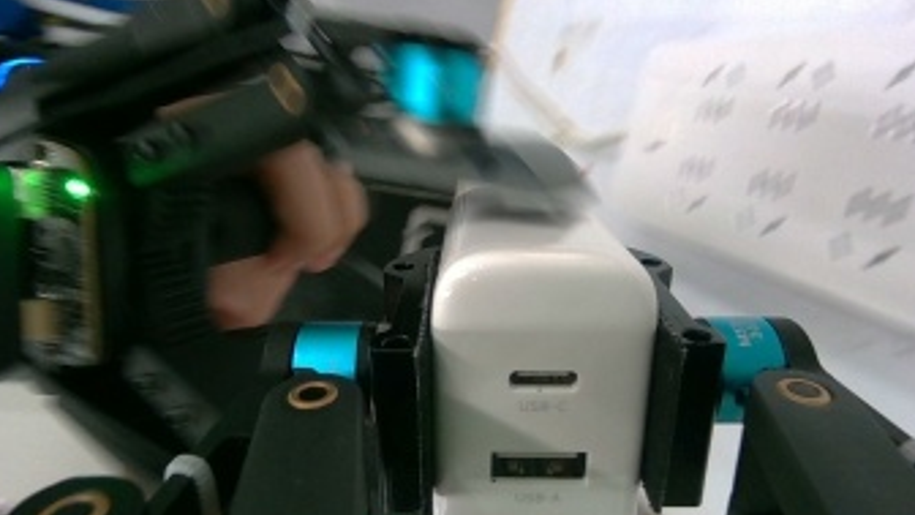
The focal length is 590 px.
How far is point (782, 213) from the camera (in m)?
0.207
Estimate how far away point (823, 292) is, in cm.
18.8
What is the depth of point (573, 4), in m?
0.449
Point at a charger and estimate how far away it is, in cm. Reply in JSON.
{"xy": [546, 295], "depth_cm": 7.7}
